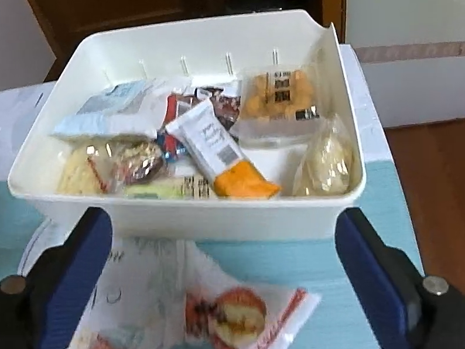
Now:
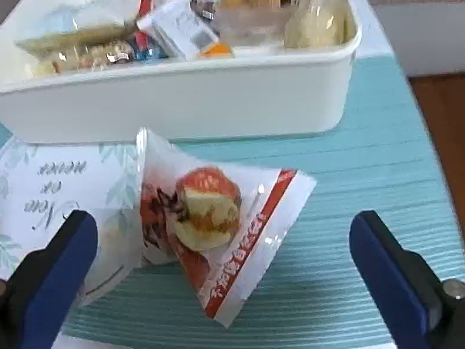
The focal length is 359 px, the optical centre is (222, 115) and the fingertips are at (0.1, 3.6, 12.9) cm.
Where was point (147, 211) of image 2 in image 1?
[192, 314]
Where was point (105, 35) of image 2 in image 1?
[137, 139]
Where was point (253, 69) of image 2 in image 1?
[275, 208]
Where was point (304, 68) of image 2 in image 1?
[316, 208]
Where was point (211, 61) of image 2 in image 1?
[239, 201]
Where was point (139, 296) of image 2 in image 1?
out of view
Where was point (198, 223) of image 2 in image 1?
[234, 327]
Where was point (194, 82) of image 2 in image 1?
[226, 212]
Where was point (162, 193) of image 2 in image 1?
[205, 303]
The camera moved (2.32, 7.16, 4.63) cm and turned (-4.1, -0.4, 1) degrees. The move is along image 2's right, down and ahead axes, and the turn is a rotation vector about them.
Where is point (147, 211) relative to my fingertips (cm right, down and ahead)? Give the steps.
In image 1: (192, 314)
Lens distortion: too large to triangulate
Depth by eye ≈ 18.9 cm
Right of the camera ≈ -4.1 cm
Down from the camera ≈ 5.3 cm
From the fingertips = (right, down, depth) − fingertips = (-4.1, 5.3, 18.9) − (0.1, 3.6, 12.9) = (-4.2, 1.7, 6.0) cm
Between the fingers? no
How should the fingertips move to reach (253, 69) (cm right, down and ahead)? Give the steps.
In image 1: (275, 208)
Lens distortion: small
With the camera's turn undone = (275, 208) rotated by (4.1, 0.4, -1) degrees = (278, 180)
Parallax in y = 180 − 69 = 111 px
Pixels from centre = 180 − 115 = 65 px
Depth = (focal length × move down − pixels from centre × move ahead) ÷ parallax = (359 × 7.16 − 65 × 4.63) ÷ 111 = (2570.44 − 300.95) ÷ 111 = 2269.49 ÷ 111 = 20.4 cm
Right of the camera = (x − centre x) × depth ÷ focal length = (253 − 222) × 20.4 ÷ 359 = 1.8 cm
Down from the camera = (y − centre y) × depth ÷ focal length = (69 − 115) × 20.4 ÷ 359 = -2.6 cm
From the fingertips = (right, down, depth) − fingertips = (1.8, -2.6, 20.4) − (0.1, 3.6, 12.9) = (1.7, -6.2, 7.5) cm
Between the fingers? no
